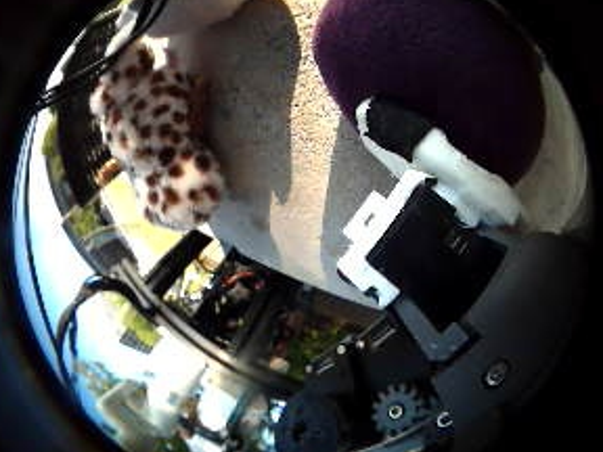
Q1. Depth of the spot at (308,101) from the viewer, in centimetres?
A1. Roughly 8.0 cm.

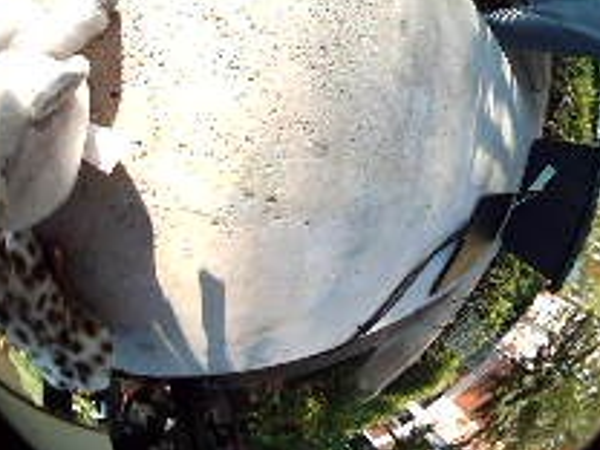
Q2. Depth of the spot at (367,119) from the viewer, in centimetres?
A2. Roughly 15.4 cm.

